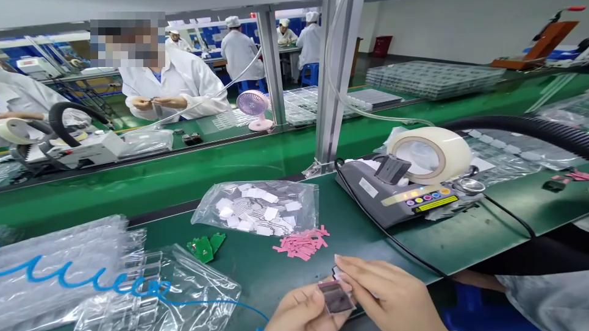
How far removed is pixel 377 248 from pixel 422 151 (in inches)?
10.62

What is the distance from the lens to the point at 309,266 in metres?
0.35

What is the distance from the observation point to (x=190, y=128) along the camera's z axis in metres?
0.94

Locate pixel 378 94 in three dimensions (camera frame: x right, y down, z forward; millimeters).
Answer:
(437, -495, 1063)

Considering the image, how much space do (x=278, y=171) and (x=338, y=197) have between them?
1.860 feet

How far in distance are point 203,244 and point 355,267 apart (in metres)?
0.32

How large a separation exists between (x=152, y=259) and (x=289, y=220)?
0.979 feet

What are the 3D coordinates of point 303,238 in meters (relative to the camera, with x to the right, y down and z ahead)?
(0.017, 0.200, 0.389)

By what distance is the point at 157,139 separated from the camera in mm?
782

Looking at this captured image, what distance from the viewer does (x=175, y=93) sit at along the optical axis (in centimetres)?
93.2

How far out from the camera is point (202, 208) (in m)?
0.41

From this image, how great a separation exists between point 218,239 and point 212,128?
2.209 feet

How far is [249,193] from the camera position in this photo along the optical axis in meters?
0.46

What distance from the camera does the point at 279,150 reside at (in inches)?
35.89

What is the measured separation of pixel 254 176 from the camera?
93.3 cm

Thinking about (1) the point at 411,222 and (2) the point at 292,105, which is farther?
(2) the point at 292,105

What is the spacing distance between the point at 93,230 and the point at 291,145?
733 millimetres

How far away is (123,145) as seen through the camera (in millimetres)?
719

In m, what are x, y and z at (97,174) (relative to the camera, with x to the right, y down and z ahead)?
(-0.689, 0.043, 0.632)
